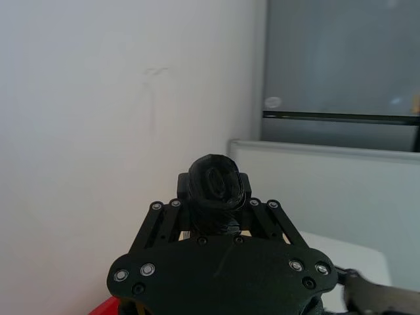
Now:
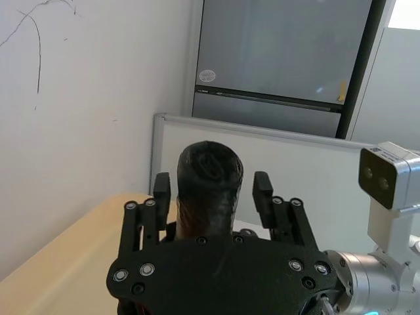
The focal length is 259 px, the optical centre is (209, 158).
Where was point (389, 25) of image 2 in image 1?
out of view
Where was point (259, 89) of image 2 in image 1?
[325, 109]
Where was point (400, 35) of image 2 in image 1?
out of view
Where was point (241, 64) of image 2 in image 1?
[306, 88]
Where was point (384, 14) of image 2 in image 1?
out of view
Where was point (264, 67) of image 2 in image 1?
[328, 88]
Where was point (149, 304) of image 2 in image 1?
on the gripper
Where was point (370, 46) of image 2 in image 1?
out of view
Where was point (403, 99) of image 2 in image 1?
out of view
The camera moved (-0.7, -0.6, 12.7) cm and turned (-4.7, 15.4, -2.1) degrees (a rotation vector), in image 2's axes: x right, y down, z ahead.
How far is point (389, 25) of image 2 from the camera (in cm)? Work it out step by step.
Match in image 1: out of view, so can't triangulate
Estimated depth ≈ 103.1 cm
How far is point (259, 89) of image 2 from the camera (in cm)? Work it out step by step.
Match in image 1: (325, 109)
Lens distortion: small
Corrected for the turn = (325, 109) rotated by (4.7, -15.4, 2.1) degrees = (252, 94)
Parallax in x = 252 - 259 = -7 px, too small to triangulate
Estimated depth ≈ 117.7 cm
